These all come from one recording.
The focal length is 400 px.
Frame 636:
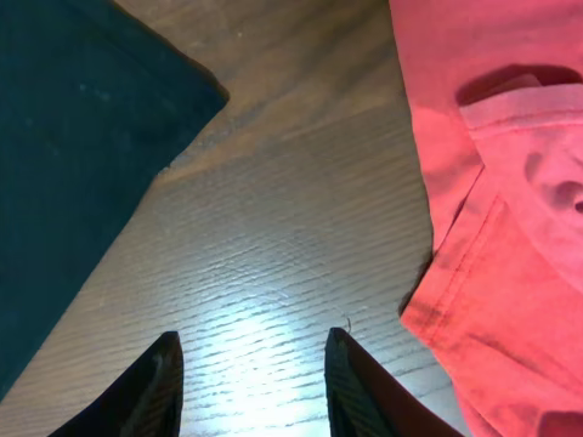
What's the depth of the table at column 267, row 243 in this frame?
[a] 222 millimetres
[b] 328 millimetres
a

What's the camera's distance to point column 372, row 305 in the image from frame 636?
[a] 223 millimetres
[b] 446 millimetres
a

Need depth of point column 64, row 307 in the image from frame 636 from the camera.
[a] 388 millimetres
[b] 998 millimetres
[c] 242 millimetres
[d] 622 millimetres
c

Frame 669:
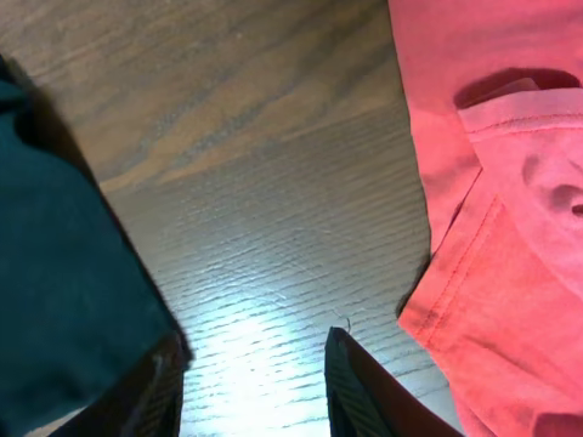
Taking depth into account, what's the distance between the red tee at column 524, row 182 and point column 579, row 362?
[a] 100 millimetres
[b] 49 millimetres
a

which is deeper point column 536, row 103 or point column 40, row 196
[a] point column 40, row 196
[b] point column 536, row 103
a

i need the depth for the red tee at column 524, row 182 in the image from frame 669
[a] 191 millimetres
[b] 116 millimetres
a

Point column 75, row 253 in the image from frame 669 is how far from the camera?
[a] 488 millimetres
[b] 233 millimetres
b

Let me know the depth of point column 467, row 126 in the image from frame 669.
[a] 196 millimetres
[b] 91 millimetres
a

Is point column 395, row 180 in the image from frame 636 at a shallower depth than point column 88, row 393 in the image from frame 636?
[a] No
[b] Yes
b

